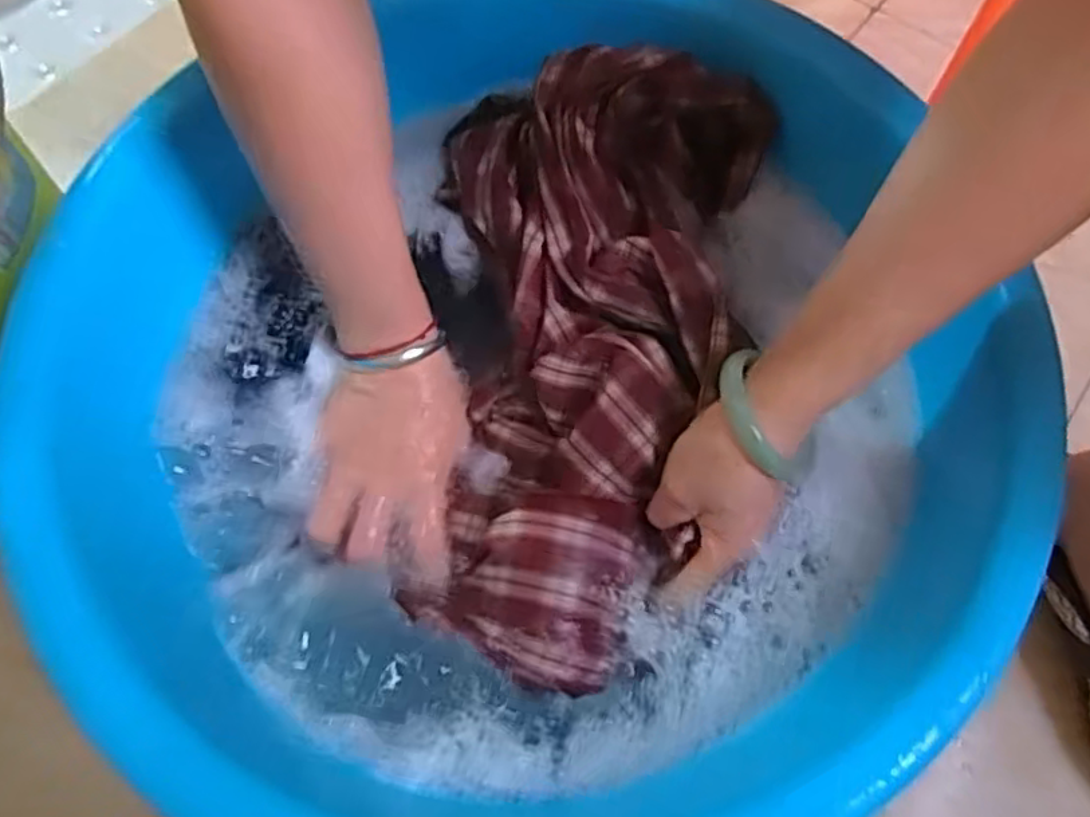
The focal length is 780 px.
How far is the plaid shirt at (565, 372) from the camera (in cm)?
45.1
